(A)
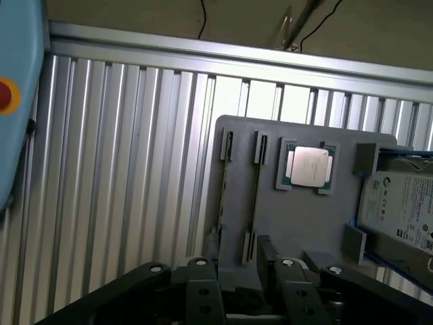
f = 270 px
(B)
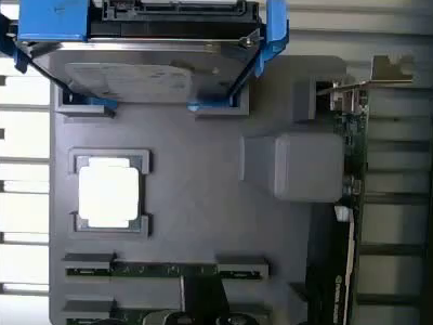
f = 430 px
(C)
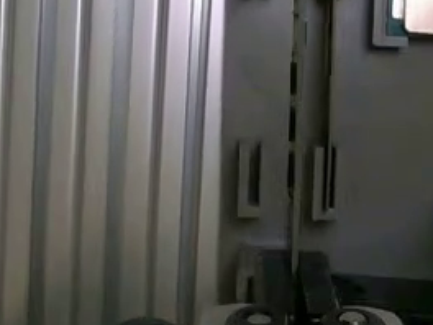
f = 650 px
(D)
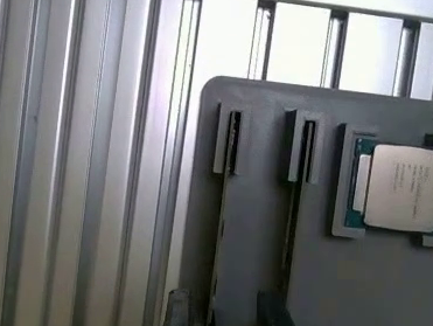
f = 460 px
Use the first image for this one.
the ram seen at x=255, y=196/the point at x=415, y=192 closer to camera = point at x=415, y=192
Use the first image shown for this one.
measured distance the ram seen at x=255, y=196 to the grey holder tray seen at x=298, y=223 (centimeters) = 5.9
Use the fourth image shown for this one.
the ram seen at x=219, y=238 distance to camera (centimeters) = 22.6
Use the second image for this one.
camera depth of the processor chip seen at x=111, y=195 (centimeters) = 29.4
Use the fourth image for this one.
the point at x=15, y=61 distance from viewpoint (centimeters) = 24.1
